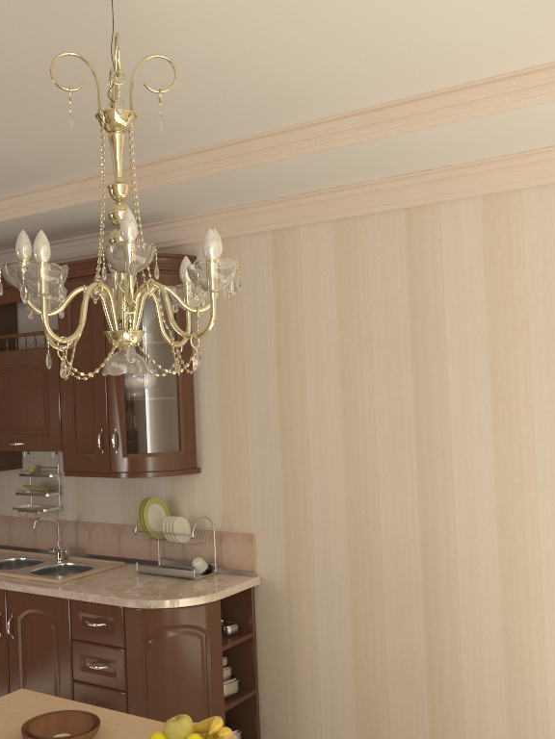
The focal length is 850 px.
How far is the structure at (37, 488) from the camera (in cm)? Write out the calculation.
Edges: (40, 451), (40, 516)
Actual size ≈ 34.9 cm
Size in pixels = 516 - 451 = 65 px
Depth = focal length × actual size / size in pixels = 850 × 34.9 / 65 = 456.4 cm
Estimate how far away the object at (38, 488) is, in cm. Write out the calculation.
Edges: (23, 486), (56, 489)
Actual size ≈ 18.0 cm
Size in pixels = √((56 - 23)² + (489 - 486)²) = 33 px
Depth = focal length × actual size / size in pixels = 850 × 18.0 / 33 = 463.6 cm
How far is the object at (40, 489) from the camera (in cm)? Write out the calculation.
Edges: (24, 487), (56, 490)
Actual size ≈ 16.9 cm
Size in pixels = √((56 - 24)² + (490 - 487)²) = 32 px
Depth = focal length × actual size / size in pixels = 850 × 16.9 / 32 = 448.9 cm
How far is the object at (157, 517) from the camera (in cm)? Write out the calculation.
Edges: (156, 497), (156, 538)
Actual size ≈ 19.3 cm
Size in pixels = 538 - 497 = 41 px
Depth = focal length × actual size / size in pixels = 850 × 19.3 / 41 = 400.1 cm
